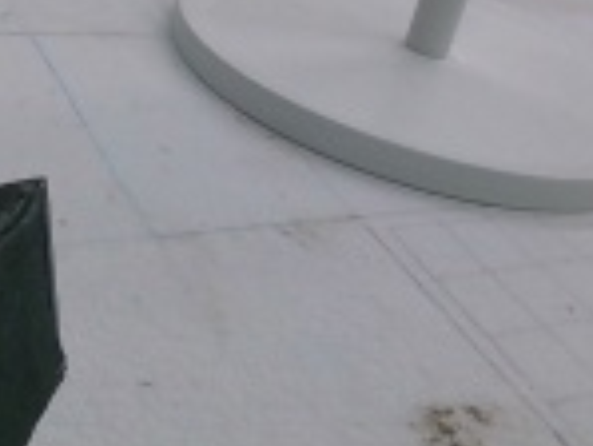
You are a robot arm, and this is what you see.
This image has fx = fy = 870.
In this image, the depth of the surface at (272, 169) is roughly 26.9 centimetres.
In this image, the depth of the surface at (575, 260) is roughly 26.7 centimetres.
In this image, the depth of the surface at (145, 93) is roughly 29.2 centimetres.
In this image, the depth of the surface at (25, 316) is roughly 8.8 centimetres.
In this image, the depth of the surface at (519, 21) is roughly 43.4 centimetres.
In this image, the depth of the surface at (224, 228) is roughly 23.5 centimetres.
